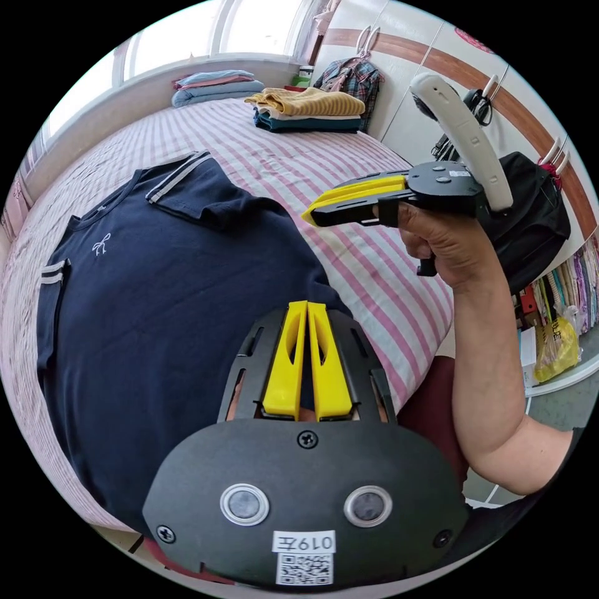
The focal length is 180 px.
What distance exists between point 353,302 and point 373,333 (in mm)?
66

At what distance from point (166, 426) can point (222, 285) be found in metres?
0.234

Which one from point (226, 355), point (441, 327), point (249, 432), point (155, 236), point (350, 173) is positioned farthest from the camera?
point (350, 173)

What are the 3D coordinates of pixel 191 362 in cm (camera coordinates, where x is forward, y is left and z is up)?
(21.3, 15.7, -8.4)

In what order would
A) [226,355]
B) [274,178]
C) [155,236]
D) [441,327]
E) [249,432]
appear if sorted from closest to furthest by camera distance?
[249,432], [226,355], [155,236], [441,327], [274,178]

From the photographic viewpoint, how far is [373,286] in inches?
12.70

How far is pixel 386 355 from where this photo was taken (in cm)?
27.3

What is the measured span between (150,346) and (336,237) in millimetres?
398

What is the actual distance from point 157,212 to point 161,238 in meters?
0.096

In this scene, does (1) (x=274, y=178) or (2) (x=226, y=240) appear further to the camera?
(1) (x=274, y=178)

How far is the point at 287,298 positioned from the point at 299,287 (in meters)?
0.026

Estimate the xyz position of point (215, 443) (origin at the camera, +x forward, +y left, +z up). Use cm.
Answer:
(4.4, 3.0, -4.8)

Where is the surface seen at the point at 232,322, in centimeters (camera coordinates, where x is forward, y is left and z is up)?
(24.9, 10.3, -2.7)

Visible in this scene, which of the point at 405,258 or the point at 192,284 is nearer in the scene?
the point at 192,284

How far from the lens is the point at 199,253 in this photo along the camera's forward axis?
28.0cm

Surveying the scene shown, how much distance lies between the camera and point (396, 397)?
250mm

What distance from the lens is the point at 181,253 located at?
0.273m

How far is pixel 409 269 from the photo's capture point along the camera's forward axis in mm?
352

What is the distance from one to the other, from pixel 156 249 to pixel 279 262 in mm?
250

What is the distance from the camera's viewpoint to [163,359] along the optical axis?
8.04 inches

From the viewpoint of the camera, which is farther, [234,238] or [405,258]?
[405,258]

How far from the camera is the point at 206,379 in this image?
20.9 cm

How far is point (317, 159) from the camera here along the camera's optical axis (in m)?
0.470
